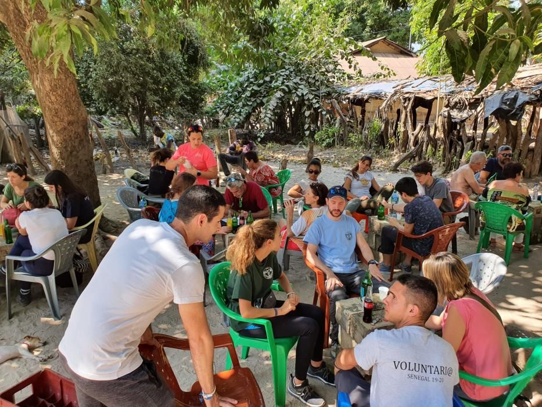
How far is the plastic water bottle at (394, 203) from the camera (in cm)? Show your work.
Edge pixels: (394, 190), (394, 216)
Actual size ≈ 38.1 cm
Size in pixels = 216 - 190 = 26 px
Focal length ≈ 370 px
Distance = focal length · actual size / size in pixels = 370 · 38.1 / 26 = 542.2 cm
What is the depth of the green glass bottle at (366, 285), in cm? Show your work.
Edge pixels: (366, 271), (365, 296)
Actual size ≈ 20.9 cm
Size in pixels = √((366 - 365)² + (296 - 271)²) = 25 px
Distance = focal length · actual size / size in pixels = 370 · 20.9 / 25 = 309.3 cm
